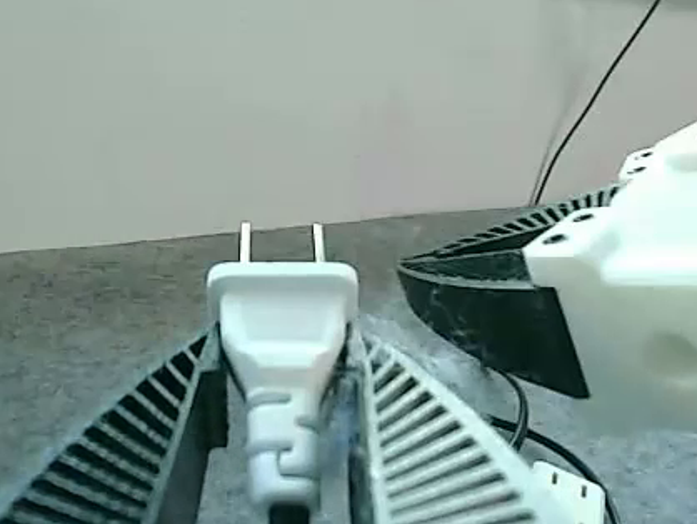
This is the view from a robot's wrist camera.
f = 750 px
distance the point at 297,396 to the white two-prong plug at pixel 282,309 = 1.6 cm
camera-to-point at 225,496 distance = 30.3 cm
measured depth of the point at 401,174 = 57.2 cm
